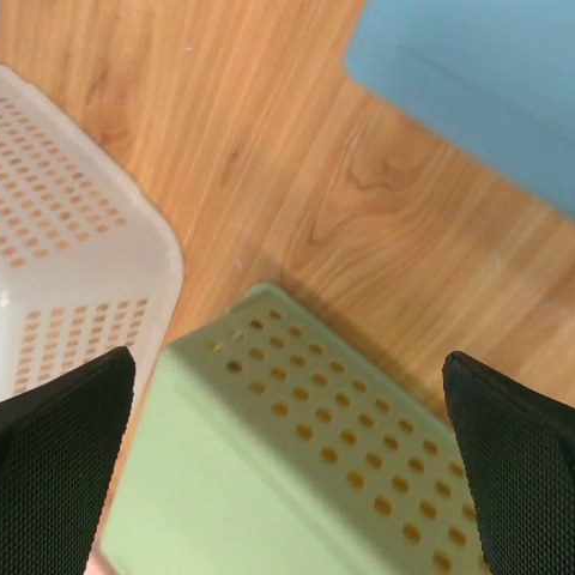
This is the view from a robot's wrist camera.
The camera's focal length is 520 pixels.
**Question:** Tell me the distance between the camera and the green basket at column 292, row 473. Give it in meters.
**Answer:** 0.210 metres

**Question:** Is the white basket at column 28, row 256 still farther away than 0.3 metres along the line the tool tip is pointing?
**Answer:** No

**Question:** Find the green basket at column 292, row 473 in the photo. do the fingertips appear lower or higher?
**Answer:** Higher

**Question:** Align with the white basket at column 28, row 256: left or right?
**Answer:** Left

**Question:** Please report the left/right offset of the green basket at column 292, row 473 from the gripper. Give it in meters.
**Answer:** 0.002 metres right

